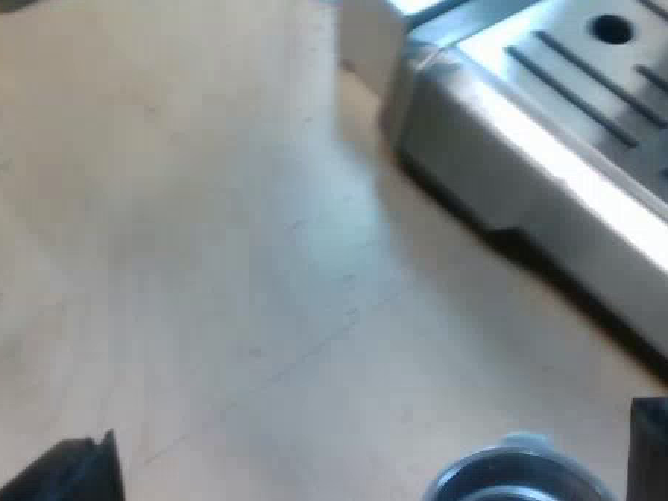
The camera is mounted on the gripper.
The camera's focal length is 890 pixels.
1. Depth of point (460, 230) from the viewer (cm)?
Close to 35.7 cm.
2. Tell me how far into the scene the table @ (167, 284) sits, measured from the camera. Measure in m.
It's about 0.340 m away.
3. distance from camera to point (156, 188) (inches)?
Depth: 14.6 in.
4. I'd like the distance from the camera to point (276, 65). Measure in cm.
Depth: 42.1 cm.
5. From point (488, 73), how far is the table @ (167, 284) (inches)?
That's roughly 5.6 in.
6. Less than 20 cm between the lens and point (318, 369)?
No.
